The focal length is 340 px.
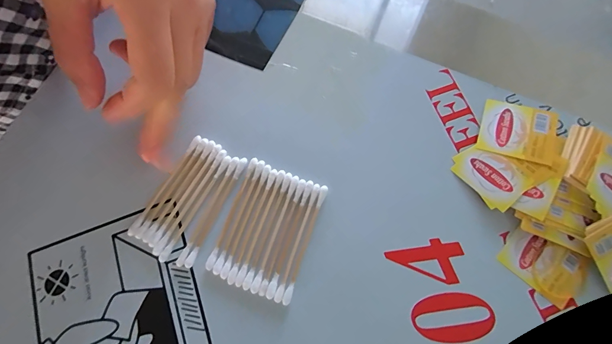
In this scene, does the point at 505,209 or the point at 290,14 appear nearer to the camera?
the point at 505,209

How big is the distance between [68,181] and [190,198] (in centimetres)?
11.0

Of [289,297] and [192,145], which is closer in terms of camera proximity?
[289,297]

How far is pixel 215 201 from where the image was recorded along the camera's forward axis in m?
0.206

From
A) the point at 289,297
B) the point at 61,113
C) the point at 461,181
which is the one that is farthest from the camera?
the point at 61,113

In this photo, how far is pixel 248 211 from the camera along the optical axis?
203 millimetres

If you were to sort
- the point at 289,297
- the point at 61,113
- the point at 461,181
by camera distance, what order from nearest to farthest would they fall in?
the point at 289,297 → the point at 461,181 → the point at 61,113

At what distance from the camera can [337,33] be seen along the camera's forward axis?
24.3 centimetres

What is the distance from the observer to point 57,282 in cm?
19.4

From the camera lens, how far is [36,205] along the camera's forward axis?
0.236 metres

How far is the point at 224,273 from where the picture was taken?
0.192 m

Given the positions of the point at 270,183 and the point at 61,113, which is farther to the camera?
the point at 61,113

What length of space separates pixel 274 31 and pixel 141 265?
0.586 feet

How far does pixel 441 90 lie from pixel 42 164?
28.2 centimetres

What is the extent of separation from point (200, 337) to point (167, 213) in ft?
0.241

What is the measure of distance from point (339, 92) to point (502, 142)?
10.9 cm

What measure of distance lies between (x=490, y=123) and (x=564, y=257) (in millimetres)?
90

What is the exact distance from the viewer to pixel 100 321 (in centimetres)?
18.8

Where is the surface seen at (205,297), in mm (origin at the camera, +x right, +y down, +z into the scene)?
(-57, 71, 192)

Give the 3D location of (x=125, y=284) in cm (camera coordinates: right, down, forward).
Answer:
(-10.3, 6.5, 19.3)

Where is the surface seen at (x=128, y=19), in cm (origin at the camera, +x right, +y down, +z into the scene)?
(-8.2, -7.0, 15.5)

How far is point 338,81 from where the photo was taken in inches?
9.15

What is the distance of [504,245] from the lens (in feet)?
0.652
